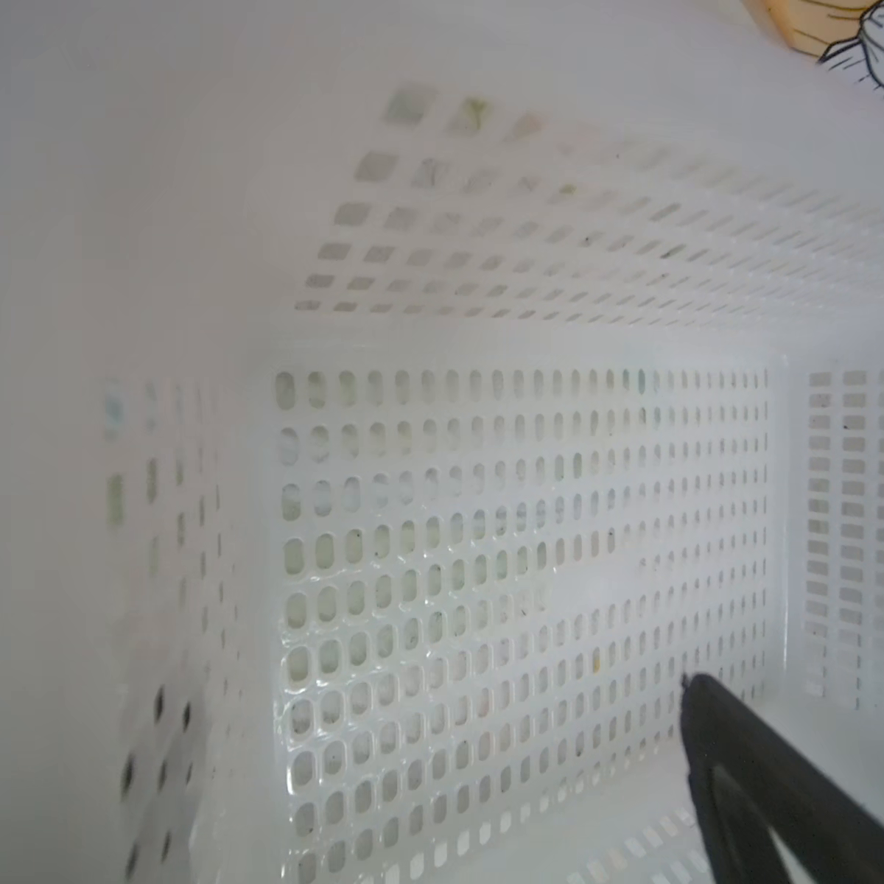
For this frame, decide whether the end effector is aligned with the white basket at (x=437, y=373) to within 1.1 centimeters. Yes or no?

no

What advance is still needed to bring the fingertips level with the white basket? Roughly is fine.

About 11 centimeters, forward only.

